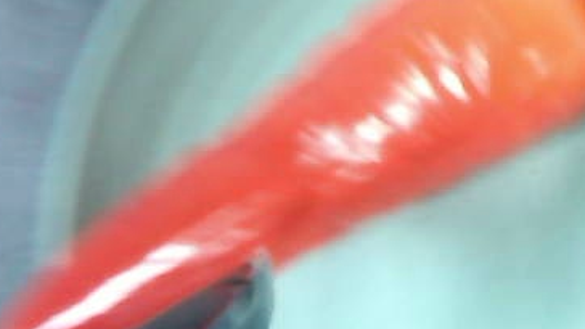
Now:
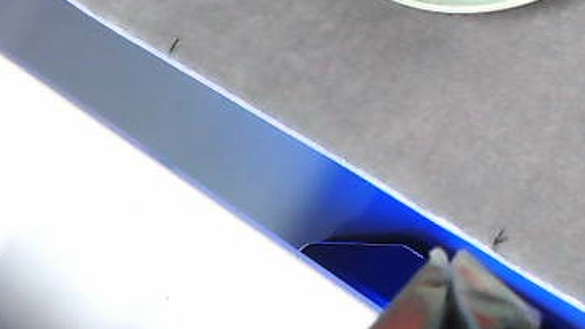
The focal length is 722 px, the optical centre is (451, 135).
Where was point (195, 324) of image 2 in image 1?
out of view
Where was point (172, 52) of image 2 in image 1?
out of view
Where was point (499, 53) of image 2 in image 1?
out of view
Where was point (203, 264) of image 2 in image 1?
out of view
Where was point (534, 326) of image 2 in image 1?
on the gripper
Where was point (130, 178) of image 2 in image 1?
out of view
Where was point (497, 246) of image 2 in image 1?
out of view
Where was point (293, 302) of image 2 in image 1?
out of view
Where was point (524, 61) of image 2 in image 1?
out of view
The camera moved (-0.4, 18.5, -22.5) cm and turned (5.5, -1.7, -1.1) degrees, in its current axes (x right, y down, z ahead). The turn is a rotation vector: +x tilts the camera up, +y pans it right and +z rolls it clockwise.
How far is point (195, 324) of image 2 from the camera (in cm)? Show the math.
Match in image 1: out of view, so can't triangulate
Depth by eye ≈ 36.7 cm
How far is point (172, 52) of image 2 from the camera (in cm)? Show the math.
Match in image 1: out of view, so can't triangulate
Depth by eye ≈ 41.0 cm
